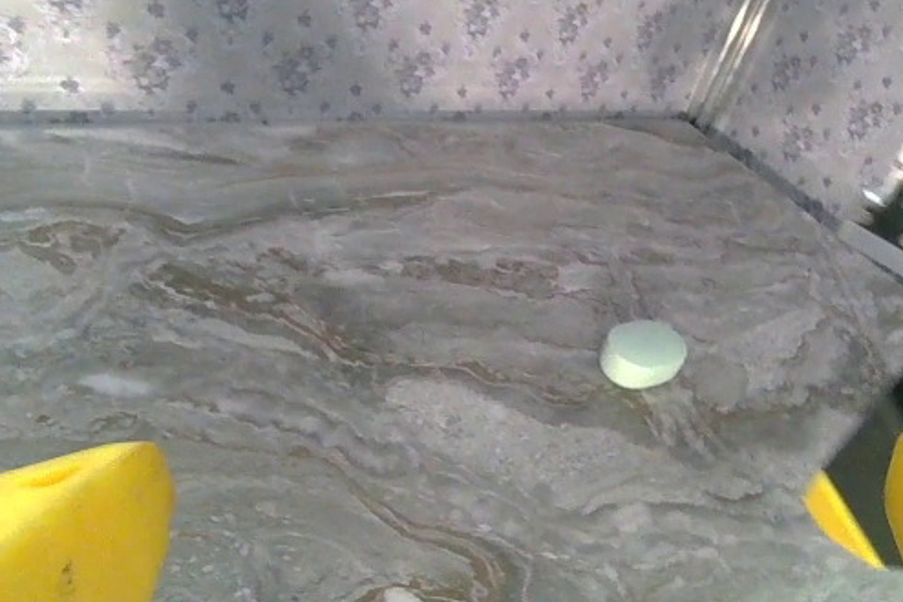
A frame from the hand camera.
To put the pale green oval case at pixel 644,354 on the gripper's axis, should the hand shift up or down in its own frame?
For pointing at the pale green oval case at pixel 644,354, the required vertical shift in the gripper's own frame is down.
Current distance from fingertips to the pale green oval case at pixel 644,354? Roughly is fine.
The fingertips are 15 in from the pale green oval case at pixel 644,354.
